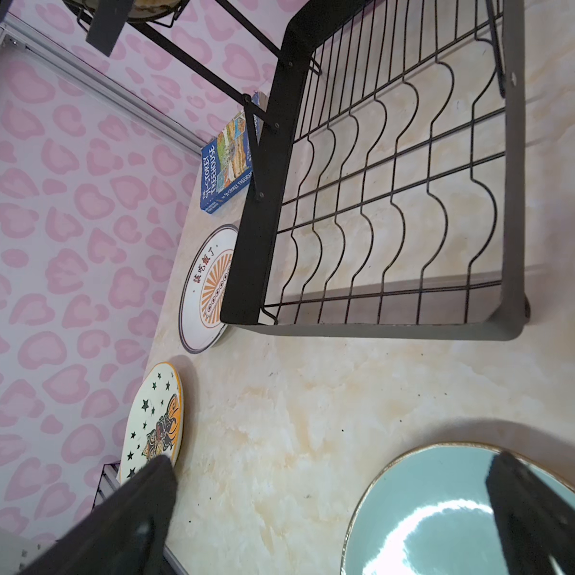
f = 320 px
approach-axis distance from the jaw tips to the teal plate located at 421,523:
6.4 centimetres
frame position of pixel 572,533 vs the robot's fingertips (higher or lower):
lower
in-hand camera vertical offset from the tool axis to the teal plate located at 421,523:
14.1 centimetres down
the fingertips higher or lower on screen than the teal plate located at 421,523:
higher
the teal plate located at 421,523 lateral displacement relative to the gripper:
6.5 centimetres right
